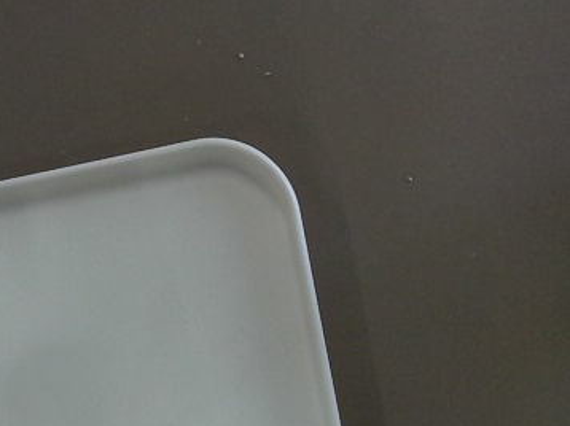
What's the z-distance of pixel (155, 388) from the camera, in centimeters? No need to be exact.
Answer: I'd estimate 30 centimeters.
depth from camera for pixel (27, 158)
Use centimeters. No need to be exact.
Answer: 30 centimeters or so.
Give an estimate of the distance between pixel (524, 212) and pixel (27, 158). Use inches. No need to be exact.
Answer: 8 inches or so.
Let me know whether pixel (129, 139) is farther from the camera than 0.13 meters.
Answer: Yep.
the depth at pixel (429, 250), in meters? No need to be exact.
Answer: Approximately 0.29 meters.
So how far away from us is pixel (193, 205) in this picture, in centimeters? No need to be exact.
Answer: 30 centimeters, roughly.
